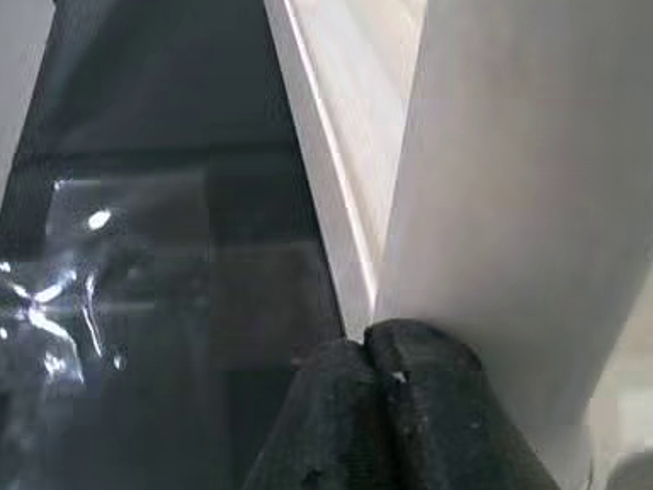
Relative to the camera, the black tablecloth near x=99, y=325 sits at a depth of 190 millimeters.
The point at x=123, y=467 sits 156 millimeters from the camera.
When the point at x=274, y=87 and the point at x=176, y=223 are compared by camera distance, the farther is the point at x=274, y=87.
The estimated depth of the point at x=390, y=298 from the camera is 97 millimeters.
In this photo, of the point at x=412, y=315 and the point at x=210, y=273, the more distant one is the point at x=210, y=273.
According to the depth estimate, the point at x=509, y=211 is 82 millimeters from the camera.
